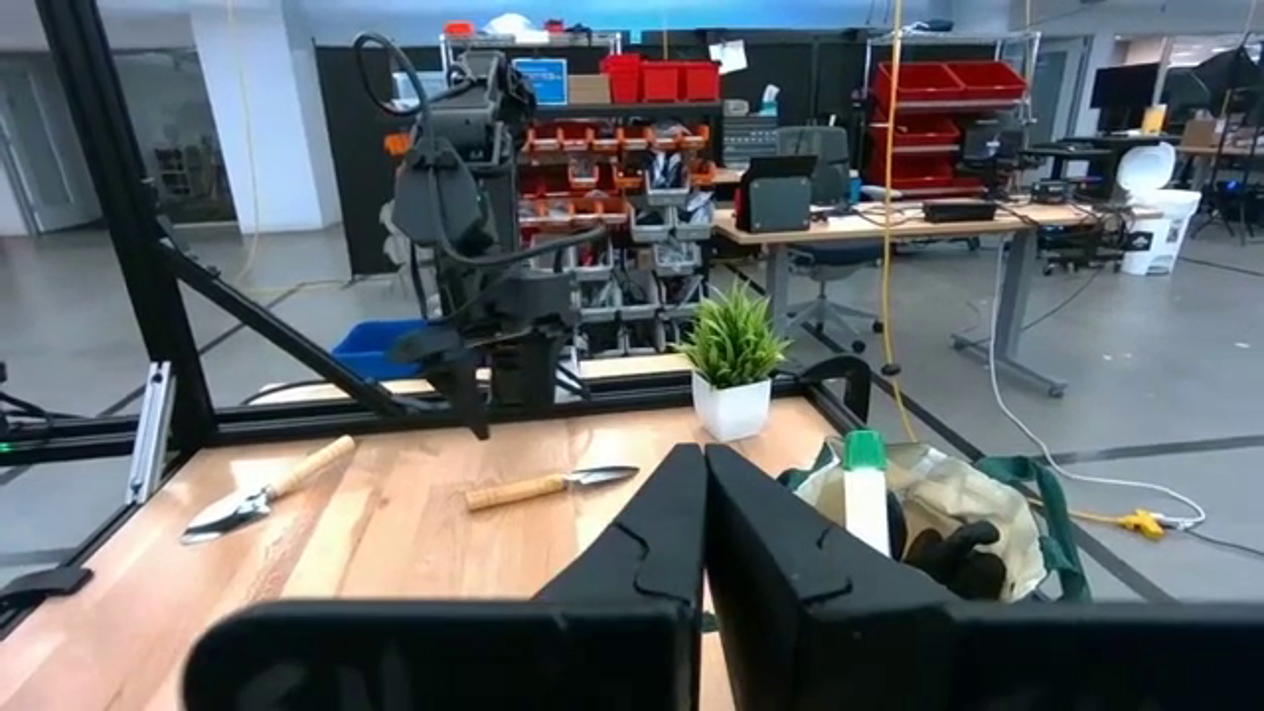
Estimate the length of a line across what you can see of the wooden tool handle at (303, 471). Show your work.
Actual span ≈ 9.8 cm
Endpoints: (272, 493), (352, 439)
Span in pixels = √((352 - 272)² + (493 - 439)²) = 97 px
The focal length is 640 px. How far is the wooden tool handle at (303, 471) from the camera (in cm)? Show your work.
Depth = focal length × actual span / span in pixels = 640 × 9.8 / 97 = 64.7 cm
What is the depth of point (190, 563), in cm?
53.5
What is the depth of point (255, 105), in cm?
497.5
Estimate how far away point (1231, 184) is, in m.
5.259
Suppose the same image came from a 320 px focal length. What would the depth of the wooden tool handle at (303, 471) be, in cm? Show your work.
Depth = focal length × actual span / span in pixels = 320 × 9.8 / 97 = 32.3 cm
